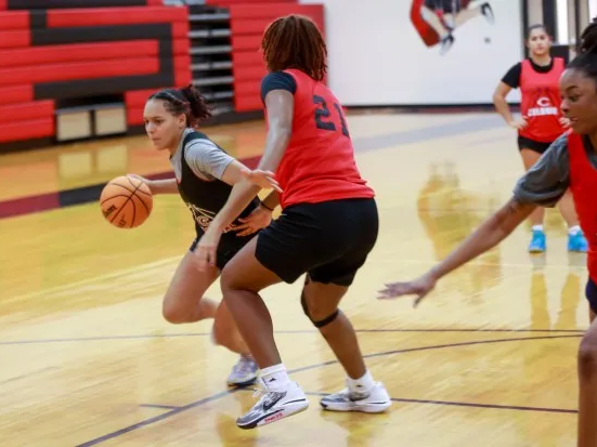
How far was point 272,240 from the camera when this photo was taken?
683cm

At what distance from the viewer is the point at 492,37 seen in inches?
1235

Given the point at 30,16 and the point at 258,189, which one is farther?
the point at 30,16

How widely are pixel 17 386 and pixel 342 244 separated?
7.80 feet

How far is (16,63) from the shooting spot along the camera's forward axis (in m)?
25.7

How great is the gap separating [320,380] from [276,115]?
77.5 inches

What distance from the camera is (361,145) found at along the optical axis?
24.4 metres

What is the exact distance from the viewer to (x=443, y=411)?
293 inches

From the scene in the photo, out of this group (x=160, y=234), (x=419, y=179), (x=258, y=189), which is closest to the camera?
(x=258, y=189)

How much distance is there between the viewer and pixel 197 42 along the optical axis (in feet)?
102

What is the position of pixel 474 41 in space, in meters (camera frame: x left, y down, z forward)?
(-3.18, -3.29, 31.64)

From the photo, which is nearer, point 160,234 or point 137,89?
point 160,234

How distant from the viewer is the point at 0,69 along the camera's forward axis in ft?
82.9

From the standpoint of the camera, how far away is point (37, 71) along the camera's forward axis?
26.0 meters

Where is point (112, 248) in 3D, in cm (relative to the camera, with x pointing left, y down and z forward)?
(150, 20, 1411)

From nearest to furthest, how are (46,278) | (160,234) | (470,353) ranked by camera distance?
(470,353), (46,278), (160,234)

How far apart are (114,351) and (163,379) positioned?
3.19 ft

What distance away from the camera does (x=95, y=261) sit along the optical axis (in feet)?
43.8

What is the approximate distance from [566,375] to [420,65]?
974 inches

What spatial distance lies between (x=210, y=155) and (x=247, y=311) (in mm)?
885

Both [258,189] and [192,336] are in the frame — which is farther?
[192,336]

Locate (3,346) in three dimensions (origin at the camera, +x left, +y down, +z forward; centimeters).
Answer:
(163, 68, 970)

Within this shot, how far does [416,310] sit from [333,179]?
147 inches
